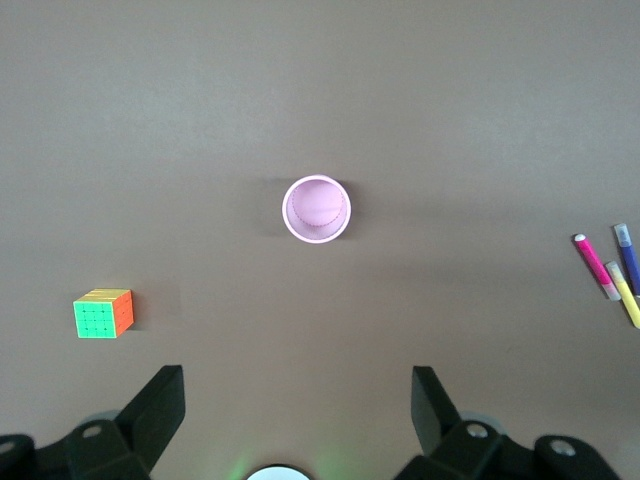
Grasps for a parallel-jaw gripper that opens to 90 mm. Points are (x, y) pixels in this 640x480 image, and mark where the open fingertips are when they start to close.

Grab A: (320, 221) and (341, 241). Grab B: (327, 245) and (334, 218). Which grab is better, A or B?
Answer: A

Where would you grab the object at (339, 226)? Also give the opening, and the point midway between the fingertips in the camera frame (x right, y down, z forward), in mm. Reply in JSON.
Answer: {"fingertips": [[285, 226], [349, 226]], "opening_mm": 90, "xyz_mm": [-8, -25, 545]}

